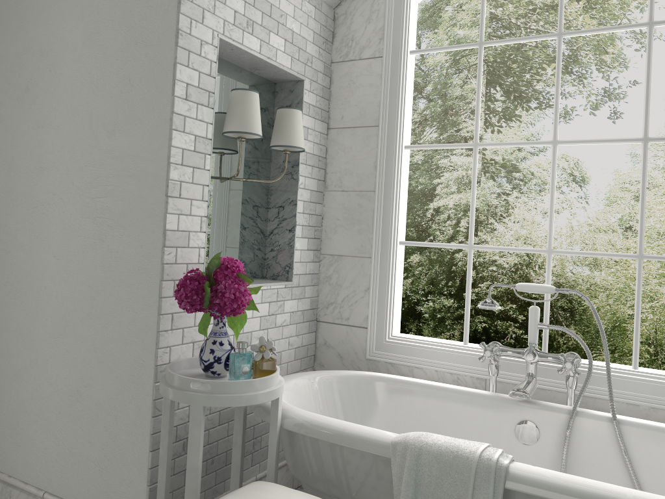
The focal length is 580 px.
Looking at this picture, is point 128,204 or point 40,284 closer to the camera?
point 128,204

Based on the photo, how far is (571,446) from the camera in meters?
2.34

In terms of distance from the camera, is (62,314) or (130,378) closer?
(130,378)

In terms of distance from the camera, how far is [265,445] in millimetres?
2920

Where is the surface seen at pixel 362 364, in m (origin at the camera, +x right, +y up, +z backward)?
(0.17, -0.76, -3.16)

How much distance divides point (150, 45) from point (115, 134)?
402 mm

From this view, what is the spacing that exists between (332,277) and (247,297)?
1.22 meters

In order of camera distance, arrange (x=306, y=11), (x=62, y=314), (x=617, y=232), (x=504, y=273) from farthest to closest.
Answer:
(x=504, y=273)
(x=617, y=232)
(x=306, y=11)
(x=62, y=314)

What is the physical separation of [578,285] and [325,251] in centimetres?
517

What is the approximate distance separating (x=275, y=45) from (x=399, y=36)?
28.3 inches

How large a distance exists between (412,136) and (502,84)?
1458 millimetres

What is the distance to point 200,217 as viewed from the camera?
2454mm

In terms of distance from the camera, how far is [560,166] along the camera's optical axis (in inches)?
296

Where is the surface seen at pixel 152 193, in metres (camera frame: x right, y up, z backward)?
(-0.73, 0.13, -2.32)

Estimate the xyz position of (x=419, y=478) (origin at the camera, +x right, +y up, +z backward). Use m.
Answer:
(0.27, -0.78, -1.78)

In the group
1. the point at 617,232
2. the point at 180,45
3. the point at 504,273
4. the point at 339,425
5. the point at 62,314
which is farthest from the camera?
the point at 504,273

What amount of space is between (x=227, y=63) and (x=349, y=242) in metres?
1.15

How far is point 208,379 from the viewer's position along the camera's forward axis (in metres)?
2.11

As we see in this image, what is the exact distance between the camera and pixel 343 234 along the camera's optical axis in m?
3.25

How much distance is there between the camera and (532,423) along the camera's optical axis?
7.97 ft

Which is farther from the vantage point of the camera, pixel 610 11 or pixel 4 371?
pixel 610 11

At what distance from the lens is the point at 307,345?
3251mm

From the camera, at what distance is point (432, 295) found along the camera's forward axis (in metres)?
8.29
